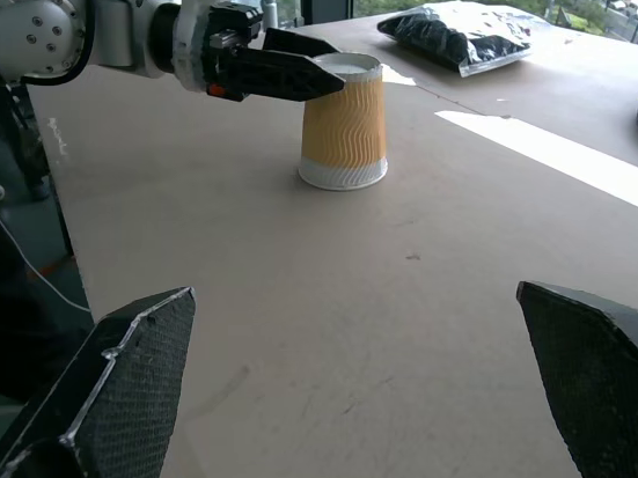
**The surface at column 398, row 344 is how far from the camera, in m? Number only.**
0.225

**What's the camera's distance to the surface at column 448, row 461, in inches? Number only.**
7.0

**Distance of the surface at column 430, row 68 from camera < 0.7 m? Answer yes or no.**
Yes

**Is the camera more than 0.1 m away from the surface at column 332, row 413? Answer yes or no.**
Yes

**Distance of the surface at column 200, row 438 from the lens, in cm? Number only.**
18.7

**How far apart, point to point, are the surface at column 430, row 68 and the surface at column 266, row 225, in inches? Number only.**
14.2

